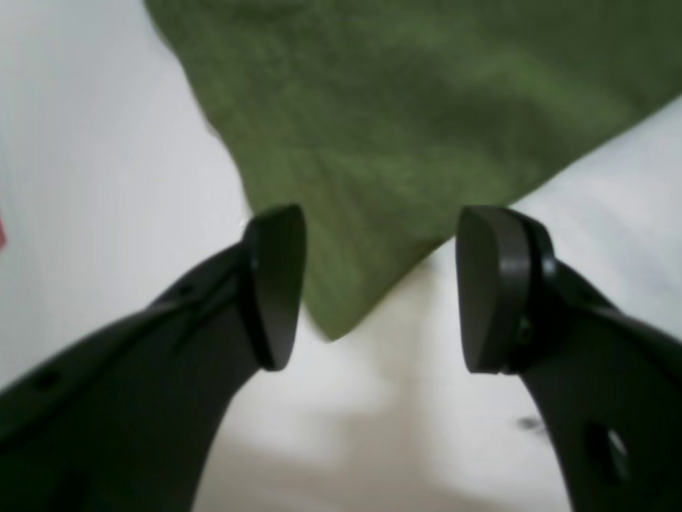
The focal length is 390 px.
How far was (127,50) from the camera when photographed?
259 mm

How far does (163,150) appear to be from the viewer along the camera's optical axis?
0.793ft

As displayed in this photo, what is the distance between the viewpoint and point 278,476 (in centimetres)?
19.9

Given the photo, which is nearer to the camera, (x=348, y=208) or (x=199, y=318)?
(x=199, y=318)

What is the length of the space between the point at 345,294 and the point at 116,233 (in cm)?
18.8

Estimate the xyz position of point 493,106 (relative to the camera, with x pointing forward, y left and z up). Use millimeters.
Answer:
(129, -53, 52)

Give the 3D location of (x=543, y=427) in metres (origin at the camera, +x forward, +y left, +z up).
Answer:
(0.125, -0.070, -0.060)

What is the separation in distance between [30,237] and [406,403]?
359 mm

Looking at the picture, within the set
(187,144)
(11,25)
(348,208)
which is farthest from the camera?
(11,25)

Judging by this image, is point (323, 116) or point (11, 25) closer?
point (323, 116)

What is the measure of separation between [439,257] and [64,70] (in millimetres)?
321

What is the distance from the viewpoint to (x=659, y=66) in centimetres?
10.1

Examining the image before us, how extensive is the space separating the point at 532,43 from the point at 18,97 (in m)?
0.417

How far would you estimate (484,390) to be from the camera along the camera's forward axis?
137mm

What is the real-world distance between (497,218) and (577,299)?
0.024 meters

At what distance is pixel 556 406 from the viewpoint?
0.253 feet

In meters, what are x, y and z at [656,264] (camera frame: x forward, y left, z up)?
(0.105, -0.095, -0.002)

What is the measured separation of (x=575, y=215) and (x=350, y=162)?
0.089m

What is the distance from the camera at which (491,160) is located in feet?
0.427

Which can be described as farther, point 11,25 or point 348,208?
point 11,25

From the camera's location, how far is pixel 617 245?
0.110 m

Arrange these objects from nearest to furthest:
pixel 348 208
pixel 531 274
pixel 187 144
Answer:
pixel 531 274, pixel 348 208, pixel 187 144

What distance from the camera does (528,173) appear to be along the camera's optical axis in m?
0.123
